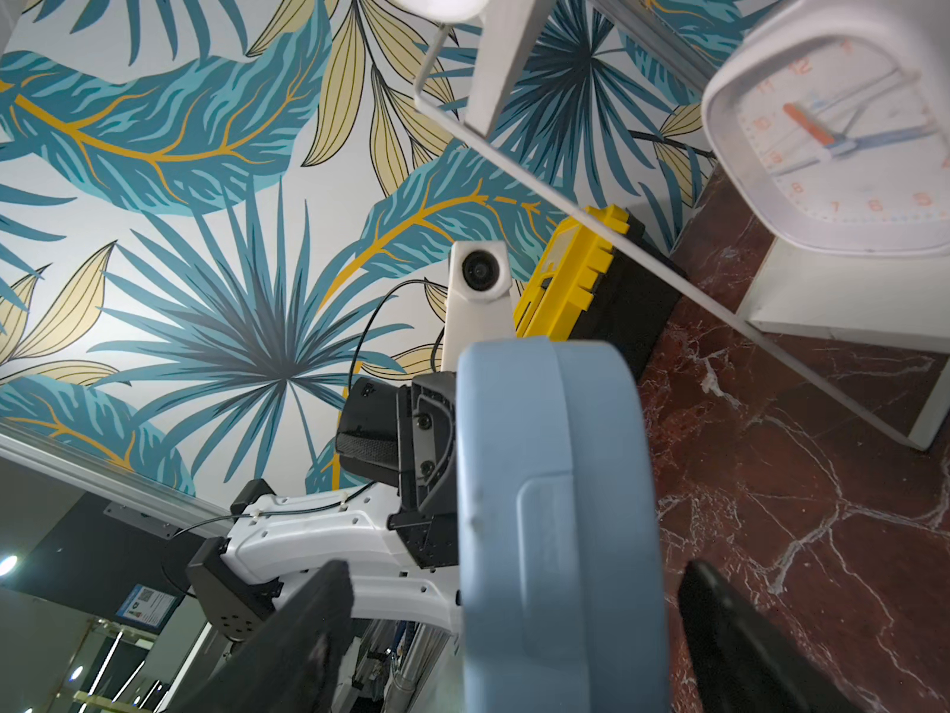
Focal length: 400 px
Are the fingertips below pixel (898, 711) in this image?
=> No.
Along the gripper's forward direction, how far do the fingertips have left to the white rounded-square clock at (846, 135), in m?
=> The white rounded-square clock at (846, 135) is 0.095m ahead.
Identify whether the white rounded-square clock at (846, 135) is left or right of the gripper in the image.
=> The white rounded-square clock at (846, 135)? right.
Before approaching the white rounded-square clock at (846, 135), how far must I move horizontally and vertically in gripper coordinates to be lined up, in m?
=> It's 0.116m right and 0.088m up in the gripper's frame.
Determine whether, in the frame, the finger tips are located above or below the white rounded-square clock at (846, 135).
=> The finger tips appear below the white rounded-square clock at (846, 135) in the frame.
